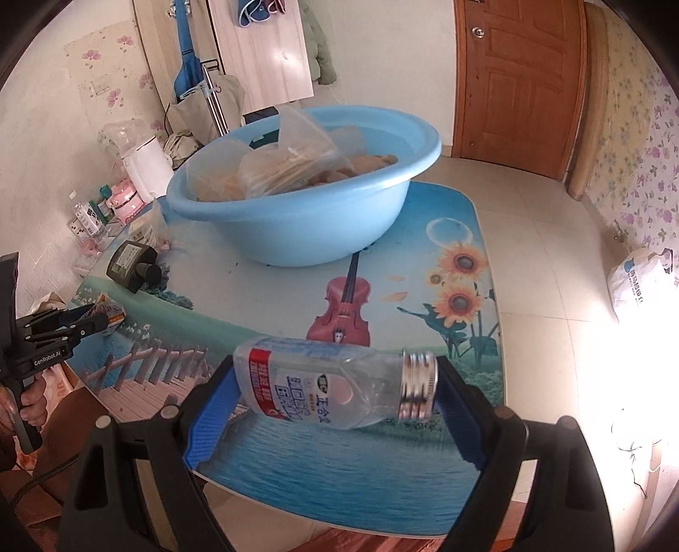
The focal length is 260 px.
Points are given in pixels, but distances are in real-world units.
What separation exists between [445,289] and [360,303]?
7.2cm

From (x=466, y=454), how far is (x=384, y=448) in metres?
0.08

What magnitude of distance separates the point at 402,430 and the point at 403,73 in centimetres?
166.6

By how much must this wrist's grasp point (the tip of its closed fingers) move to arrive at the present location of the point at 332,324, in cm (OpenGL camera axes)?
(-0.3, 0.8, -6.4)

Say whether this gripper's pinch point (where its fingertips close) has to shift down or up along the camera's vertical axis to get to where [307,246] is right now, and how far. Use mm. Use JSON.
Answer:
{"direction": "up", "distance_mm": 67}

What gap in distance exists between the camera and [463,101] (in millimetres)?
1121

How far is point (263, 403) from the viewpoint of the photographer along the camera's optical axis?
9.9 cm

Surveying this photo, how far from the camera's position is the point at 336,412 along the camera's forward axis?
0.09 meters

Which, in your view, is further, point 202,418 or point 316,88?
point 316,88

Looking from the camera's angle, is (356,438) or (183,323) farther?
(183,323)

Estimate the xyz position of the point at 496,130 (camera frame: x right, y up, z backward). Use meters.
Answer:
(1.003, 0.977, -1.183)

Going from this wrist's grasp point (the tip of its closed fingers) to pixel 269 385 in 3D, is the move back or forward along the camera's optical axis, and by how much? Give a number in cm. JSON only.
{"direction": "back", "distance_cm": 3.5}

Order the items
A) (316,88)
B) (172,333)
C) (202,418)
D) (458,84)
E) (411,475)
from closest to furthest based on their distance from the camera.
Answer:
1. (202,418)
2. (411,475)
3. (172,333)
4. (458,84)
5. (316,88)

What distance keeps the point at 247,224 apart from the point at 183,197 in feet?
0.23

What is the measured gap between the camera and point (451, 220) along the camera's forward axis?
0.26m

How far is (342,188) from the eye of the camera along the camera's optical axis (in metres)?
0.13

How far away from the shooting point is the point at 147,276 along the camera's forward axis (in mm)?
234

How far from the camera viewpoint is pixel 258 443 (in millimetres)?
141

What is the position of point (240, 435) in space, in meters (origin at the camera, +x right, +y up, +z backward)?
(-0.064, -0.099, -0.145)

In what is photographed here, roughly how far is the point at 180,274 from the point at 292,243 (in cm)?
15.7

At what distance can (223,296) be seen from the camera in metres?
0.22

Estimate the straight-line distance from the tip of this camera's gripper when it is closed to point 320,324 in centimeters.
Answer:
6.7

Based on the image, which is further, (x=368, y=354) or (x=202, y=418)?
(x=368, y=354)

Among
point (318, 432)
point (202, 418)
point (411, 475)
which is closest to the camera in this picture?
point (202, 418)

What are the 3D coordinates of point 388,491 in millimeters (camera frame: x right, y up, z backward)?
(31, -119, -115)

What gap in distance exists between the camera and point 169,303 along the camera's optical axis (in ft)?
0.75

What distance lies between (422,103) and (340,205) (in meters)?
1.58
